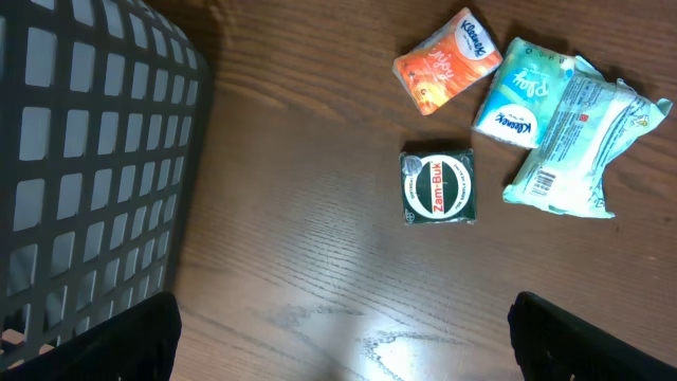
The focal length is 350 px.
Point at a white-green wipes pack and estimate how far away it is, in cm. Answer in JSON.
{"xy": [603, 116], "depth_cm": 25.3}
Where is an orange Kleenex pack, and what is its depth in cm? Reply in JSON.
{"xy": [457, 56], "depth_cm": 26.8}
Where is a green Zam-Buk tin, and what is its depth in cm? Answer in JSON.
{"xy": [438, 174], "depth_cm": 29.3}
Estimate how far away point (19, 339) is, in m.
0.182
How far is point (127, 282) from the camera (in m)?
0.275
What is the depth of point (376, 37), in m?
0.309
